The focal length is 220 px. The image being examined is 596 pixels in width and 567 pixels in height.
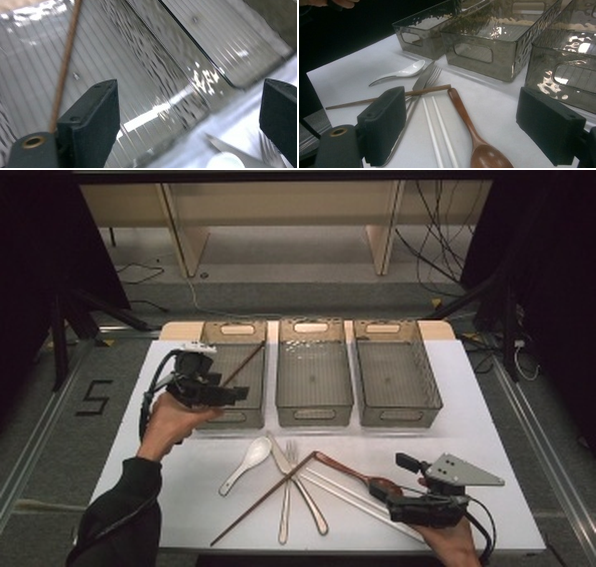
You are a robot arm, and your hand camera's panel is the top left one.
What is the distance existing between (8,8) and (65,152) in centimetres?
30.1

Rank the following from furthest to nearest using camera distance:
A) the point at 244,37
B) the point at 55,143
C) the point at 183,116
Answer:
the point at 244,37 → the point at 183,116 → the point at 55,143

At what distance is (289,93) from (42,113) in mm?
235

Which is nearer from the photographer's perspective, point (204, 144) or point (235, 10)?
point (204, 144)

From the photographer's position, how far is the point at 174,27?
22.2 cm

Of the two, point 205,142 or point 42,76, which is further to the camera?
point 42,76

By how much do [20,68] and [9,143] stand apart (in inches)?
3.76

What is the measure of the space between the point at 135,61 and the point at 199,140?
0.12 m

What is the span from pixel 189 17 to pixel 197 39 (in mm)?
42

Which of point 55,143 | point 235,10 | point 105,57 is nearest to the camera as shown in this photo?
point 55,143

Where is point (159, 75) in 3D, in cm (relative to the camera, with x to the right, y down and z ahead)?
(1.3, -1.0, 23.7)

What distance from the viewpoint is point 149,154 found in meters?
0.23

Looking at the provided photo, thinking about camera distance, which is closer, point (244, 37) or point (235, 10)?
point (244, 37)

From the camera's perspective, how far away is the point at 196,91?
18.2 cm

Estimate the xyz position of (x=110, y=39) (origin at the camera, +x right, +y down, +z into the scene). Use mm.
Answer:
(-49, -58, 291)

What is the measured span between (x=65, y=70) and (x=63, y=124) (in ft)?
0.69

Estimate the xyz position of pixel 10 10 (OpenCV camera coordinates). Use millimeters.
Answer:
(-178, -96, 301)

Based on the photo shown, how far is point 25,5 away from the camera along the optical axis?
12.04 inches

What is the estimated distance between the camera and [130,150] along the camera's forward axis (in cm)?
22.9

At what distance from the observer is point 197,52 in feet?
0.67

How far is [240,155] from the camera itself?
0.23 m

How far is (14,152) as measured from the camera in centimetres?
6.4

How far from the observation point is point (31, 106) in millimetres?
247
